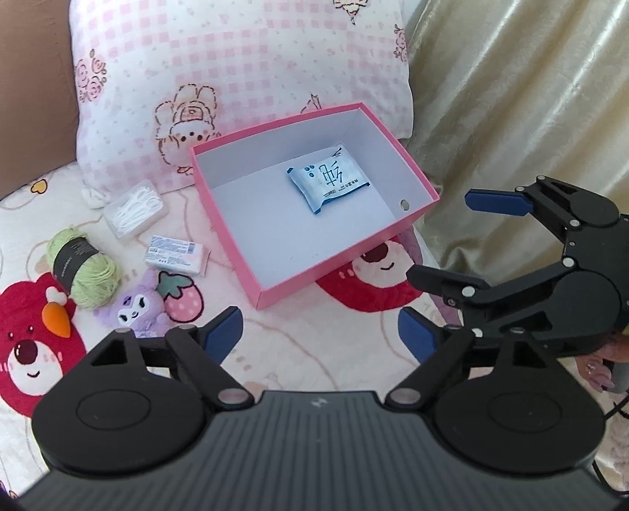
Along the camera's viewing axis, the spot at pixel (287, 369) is 35.4 cm out.
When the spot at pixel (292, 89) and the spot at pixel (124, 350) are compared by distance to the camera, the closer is the spot at pixel (124, 350).
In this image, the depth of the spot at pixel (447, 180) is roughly 76.4 cm.
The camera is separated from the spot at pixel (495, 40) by 46.0 cm.
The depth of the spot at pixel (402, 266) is 46.8 cm.
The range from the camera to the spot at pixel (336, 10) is 38.5 cm.
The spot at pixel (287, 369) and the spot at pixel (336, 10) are 56.8 cm apart.
